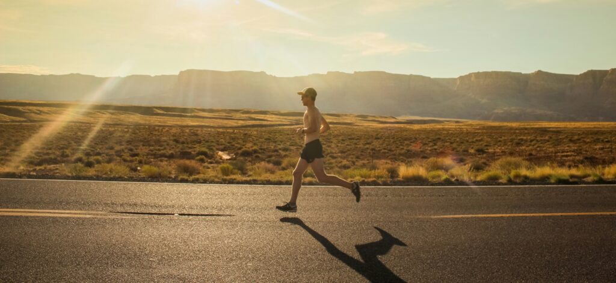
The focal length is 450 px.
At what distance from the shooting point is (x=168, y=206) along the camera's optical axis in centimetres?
637

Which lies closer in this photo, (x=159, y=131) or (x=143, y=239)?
(x=143, y=239)

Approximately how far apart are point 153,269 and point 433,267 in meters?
2.40

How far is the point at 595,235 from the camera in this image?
16.5ft

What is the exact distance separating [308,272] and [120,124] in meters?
61.3

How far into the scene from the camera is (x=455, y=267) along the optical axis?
13.0 feet

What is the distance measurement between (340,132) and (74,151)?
33.8m

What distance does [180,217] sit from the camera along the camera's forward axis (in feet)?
18.8

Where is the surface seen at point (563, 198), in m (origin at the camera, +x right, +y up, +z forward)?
(4.09, -0.91, 7.25)

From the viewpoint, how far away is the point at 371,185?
9258 millimetres

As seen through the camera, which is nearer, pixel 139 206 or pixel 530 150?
pixel 139 206

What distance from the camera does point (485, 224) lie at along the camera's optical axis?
5.48 m

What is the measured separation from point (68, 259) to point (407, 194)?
17.3 ft

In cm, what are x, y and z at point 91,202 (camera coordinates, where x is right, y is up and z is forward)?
(-308, -87, 643)

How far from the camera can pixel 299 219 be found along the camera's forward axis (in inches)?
225

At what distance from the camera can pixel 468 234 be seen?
5.04m

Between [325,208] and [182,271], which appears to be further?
[325,208]

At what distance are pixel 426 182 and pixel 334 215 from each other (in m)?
4.40

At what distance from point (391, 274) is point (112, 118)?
76.6 m

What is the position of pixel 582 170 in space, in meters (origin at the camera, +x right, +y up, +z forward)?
(6.93, -0.72, 11.41)

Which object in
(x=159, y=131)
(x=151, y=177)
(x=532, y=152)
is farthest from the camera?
(x=159, y=131)

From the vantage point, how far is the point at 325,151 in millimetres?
27422

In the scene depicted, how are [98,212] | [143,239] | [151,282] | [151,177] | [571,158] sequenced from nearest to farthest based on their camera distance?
[151,282], [143,239], [98,212], [151,177], [571,158]
